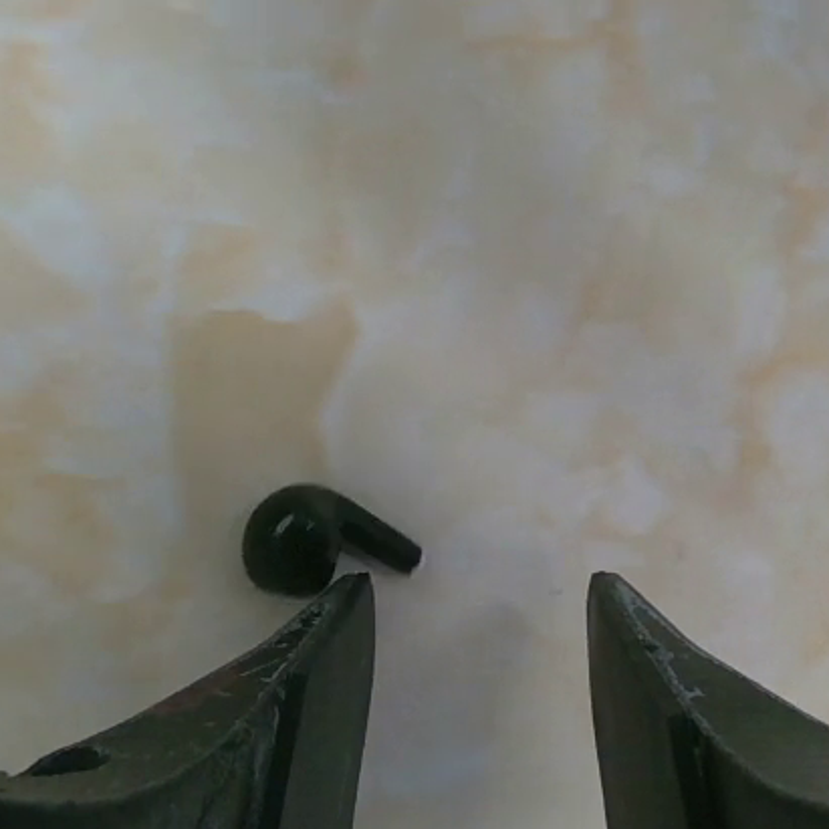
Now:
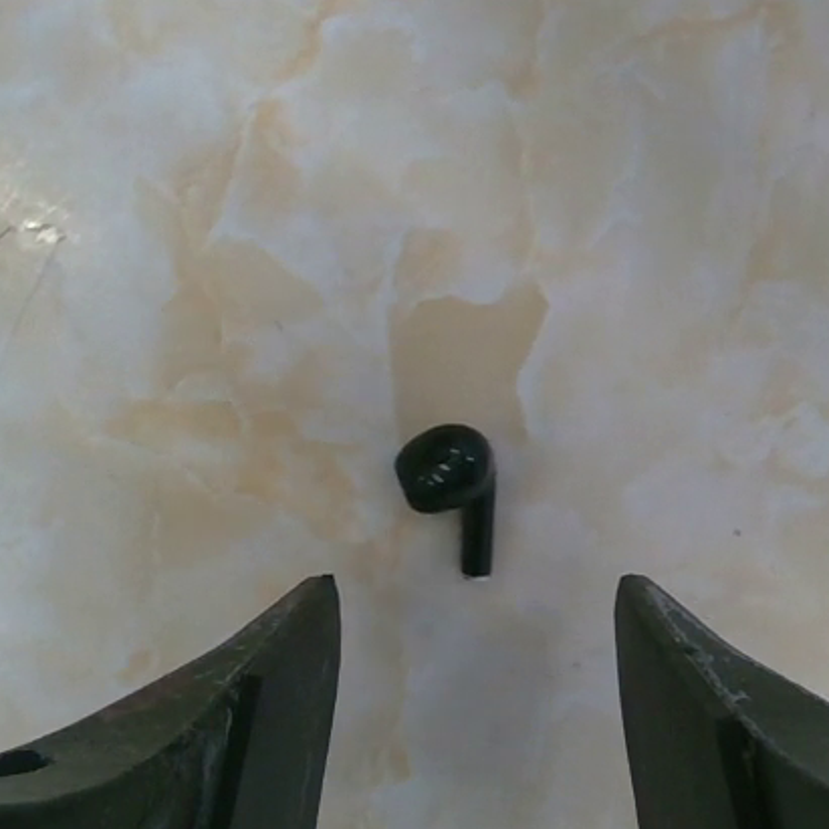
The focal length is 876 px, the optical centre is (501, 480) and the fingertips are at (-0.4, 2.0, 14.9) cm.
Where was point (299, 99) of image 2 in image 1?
[61, 46]
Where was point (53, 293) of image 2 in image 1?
out of view
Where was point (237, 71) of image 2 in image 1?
out of view
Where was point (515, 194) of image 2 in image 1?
[326, 198]
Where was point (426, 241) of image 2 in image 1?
[216, 240]
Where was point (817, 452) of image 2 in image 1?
[640, 508]
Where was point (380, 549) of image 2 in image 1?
[142, 611]
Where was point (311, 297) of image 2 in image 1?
[63, 294]
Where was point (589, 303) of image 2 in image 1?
[408, 330]
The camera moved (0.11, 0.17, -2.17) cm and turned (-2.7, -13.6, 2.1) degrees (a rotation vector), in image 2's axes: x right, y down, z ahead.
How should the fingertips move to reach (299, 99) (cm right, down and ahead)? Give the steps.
Match in image 1: (61, 46)
Lens distortion: small
Corrected for the turn = (61, 46) rotated by (2.7, 13.6, -2.1) degrees = (276, 45)
Shift in y = 45 - 99 = -54 px
Pixels from centre = 45 - 480 = -435 px
Depth = (focal length · move down - pixels from centre · move ahead) / shift = (876 · 0.17 - (-435) · (-2.17)) / (-54) = (148.92 - 943.95) / (-54) = -795.03 / (-54) = 14.7 cm
Right of the camera = (x - centre x) · depth / focal length = (299 - 501) · 14.7 / 876 = -3.4 cm
Down from the camera = (y - centre y) · depth / focal length = (99 - 480) · 14.7 / 876 = -6.4 cm
Offset = (right, down, depth) - fingertips = (-3.4, -6.4, 14.7) - (-0.4, 2.0, 14.9) = (-3.0, -8.4, -0.2) cm
Between the fingers? no
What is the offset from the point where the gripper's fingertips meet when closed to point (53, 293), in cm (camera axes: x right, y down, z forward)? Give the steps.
Match in image 1: out of view, so can't triangulate
Depth ≈ 14.1 cm
Right of the camera = (x - centre x) · depth / focal length = (53 - 501) · 14.1 / 876 = -7.2 cm
Down from the camera = (y - centre y) · depth / focal length = (293 - 480) · 14.1 / 876 = -3.0 cm
Offset = (right, down, depth) - fingertips = (-7.2, -3.0, 14.1) - (-0.4, 2.0, 14.9) = (-6.8, -5.0, -0.8) cm
Between the fingers? no
